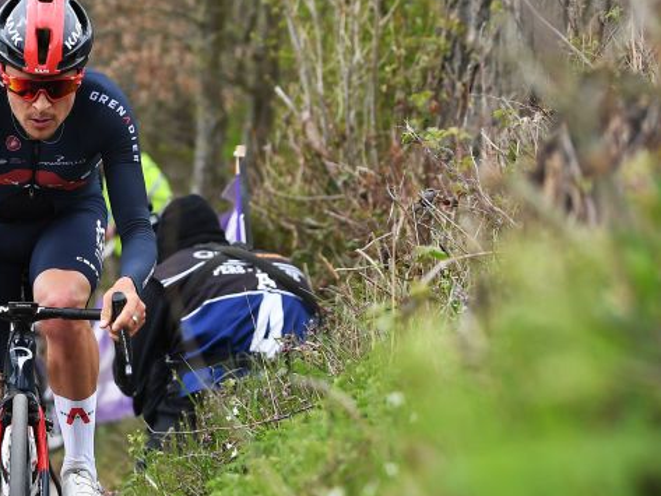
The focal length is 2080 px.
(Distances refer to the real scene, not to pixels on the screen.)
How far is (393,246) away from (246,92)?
9943 millimetres

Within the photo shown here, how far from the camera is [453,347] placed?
384 cm

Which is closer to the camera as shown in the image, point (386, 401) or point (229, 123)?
point (386, 401)

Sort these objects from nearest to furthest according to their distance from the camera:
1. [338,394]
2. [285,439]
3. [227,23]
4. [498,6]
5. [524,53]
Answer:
[524,53], [338,394], [285,439], [498,6], [227,23]

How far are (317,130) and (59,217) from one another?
359cm

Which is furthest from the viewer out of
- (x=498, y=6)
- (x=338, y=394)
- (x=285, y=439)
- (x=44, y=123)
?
(x=498, y=6)

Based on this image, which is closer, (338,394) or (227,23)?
(338,394)

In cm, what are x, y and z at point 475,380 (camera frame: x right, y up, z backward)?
(24, -22, -347)

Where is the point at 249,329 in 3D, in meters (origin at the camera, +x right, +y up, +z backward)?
(-0.31, -0.32, -8.09)

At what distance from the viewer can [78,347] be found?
6893 millimetres

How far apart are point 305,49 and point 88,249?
13.7 feet

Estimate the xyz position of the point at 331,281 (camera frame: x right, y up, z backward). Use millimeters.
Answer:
(6, -159, -9883)

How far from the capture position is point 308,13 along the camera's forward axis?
37.0 feet

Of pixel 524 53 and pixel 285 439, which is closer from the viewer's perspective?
pixel 524 53

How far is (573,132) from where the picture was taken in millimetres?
3704

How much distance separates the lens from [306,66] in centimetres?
1079

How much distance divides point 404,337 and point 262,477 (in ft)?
2.02

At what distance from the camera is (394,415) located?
4.65 metres

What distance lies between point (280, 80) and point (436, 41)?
4766 mm

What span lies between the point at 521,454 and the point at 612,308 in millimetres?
423

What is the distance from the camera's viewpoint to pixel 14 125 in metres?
6.82

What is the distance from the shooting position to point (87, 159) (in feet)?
22.7

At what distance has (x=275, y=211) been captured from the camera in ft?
36.0
